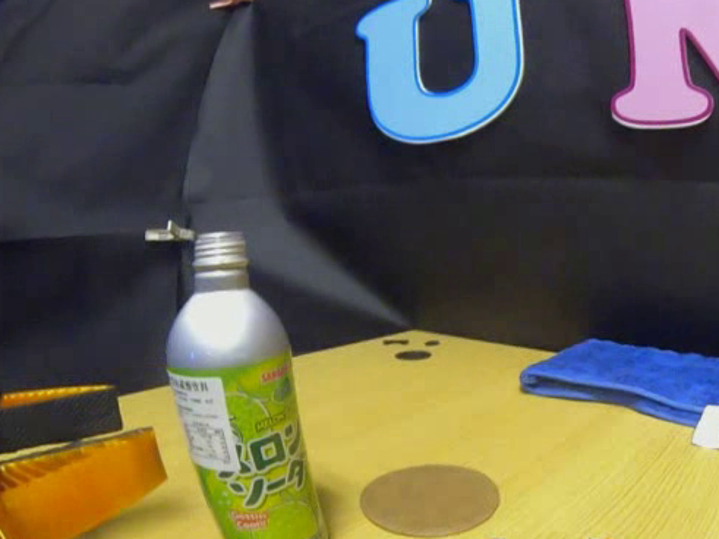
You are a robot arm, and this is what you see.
Q1. The coaster @ 428,500 — depth (millimetres)?
A1. 278

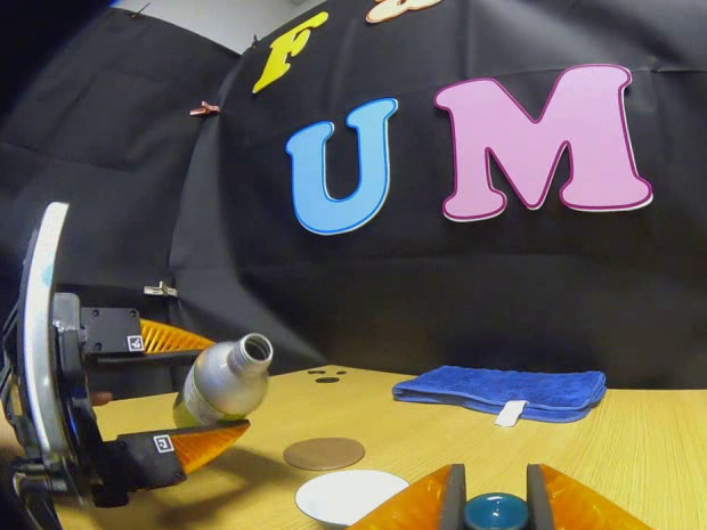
Q2. The spot at 526,301 — depth (millimetres)?
A2. 570

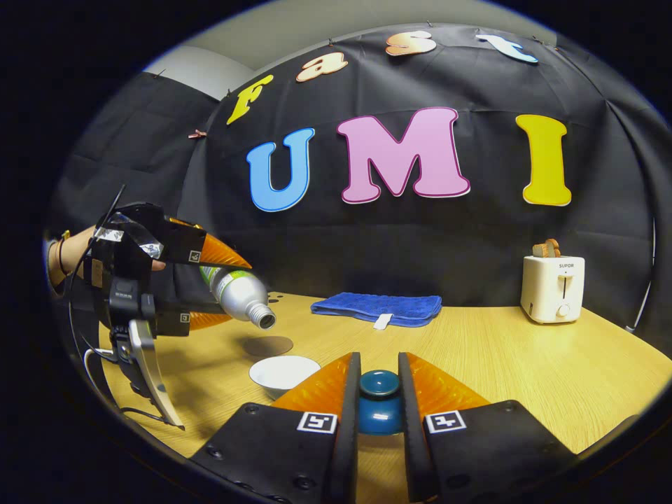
Q3. The folded blue cloth @ 376,308 — depth (millimetres)?
A3. 572

